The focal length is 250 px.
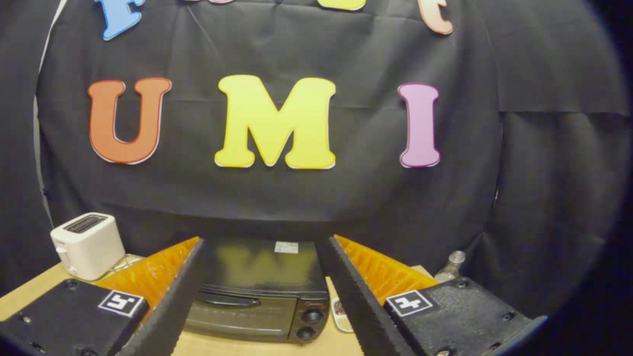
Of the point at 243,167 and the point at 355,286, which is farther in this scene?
the point at 243,167

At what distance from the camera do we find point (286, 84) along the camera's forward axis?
670 mm

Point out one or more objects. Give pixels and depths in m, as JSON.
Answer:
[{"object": "slim bar handle", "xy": [230, 301], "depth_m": 0.319}]

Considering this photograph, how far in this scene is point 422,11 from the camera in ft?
2.129

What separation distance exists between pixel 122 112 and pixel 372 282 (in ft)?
2.705

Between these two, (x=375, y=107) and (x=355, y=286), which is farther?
(x=375, y=107)

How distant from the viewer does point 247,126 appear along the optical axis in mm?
669

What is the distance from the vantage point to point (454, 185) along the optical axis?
2.587 feet

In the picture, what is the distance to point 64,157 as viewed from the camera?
0.514 metres

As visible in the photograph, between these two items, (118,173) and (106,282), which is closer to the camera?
(106,282)

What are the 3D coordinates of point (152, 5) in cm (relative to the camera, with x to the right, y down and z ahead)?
(-54.1, -67.4, 49.5)

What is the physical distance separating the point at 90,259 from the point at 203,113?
59.1 cm

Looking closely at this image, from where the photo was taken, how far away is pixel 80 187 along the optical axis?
0.554m

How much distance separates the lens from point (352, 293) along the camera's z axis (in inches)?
4.12

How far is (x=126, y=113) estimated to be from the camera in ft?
1.877

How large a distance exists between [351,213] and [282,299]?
44.6 centimetres

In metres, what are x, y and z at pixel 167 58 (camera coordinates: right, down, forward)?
(-0.449, -0.416, 0.571)

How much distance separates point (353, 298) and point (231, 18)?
2.755ft
